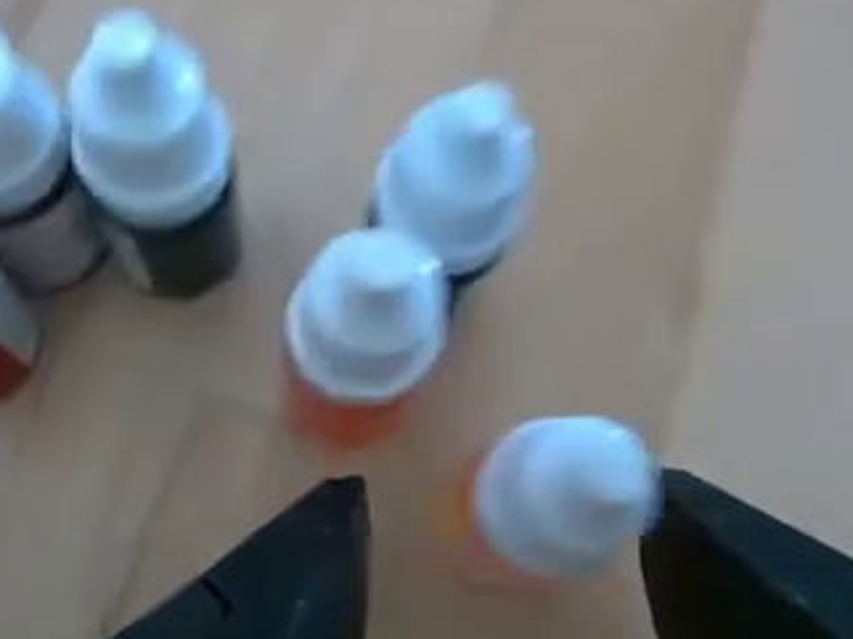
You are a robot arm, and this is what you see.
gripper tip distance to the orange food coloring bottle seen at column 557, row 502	0.017 m
